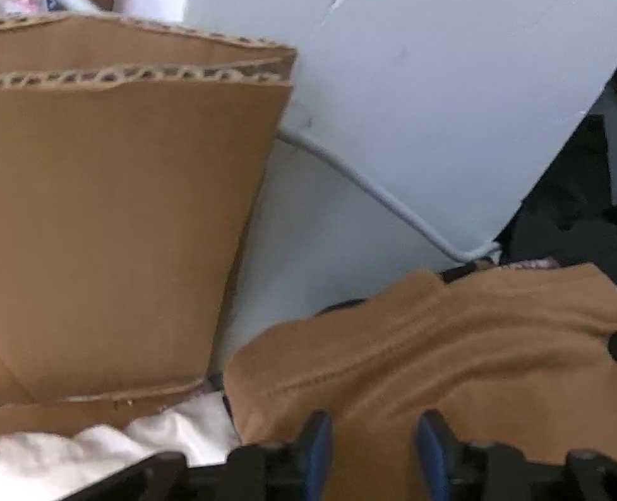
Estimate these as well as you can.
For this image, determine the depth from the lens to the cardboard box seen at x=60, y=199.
Roughly 12.1cm from the viewpoint.

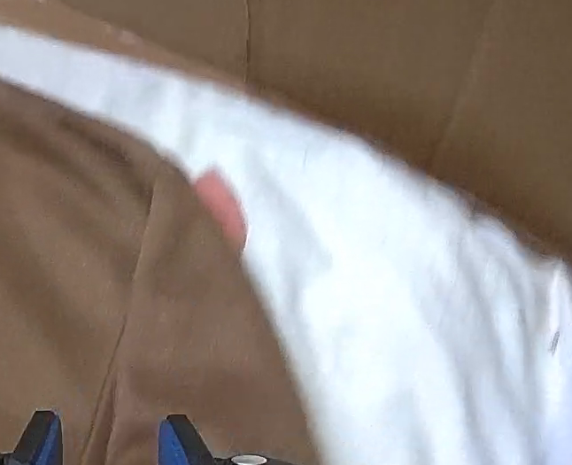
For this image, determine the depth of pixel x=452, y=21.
Roughly 28.8cm from the viewpoint.

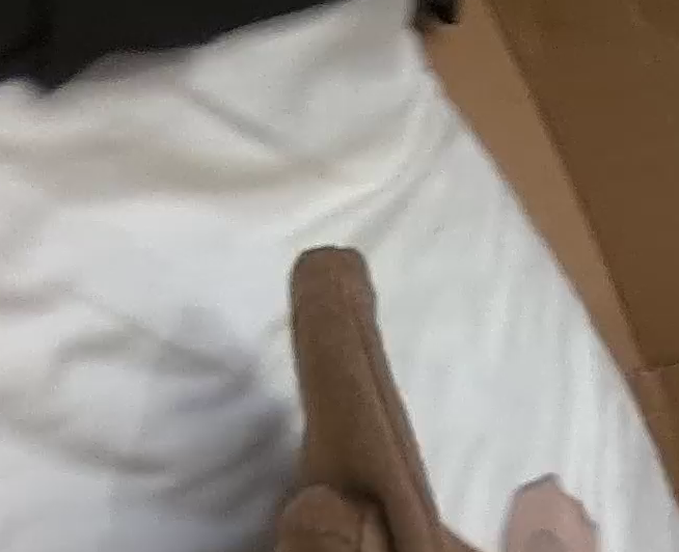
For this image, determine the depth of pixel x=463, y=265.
Roughly 32.1cm from the viewpoint.

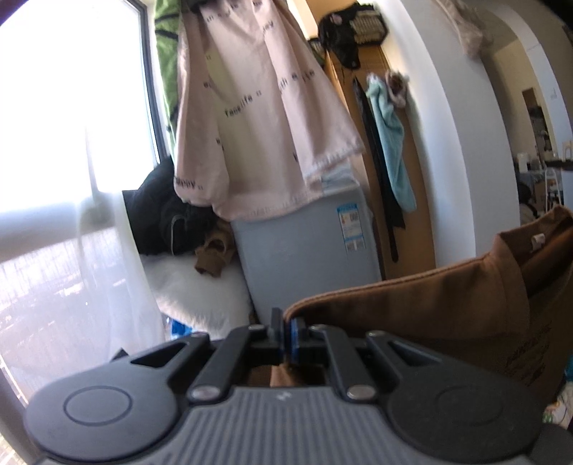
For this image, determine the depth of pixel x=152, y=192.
Roughly 84.1cm from the viewpoint.

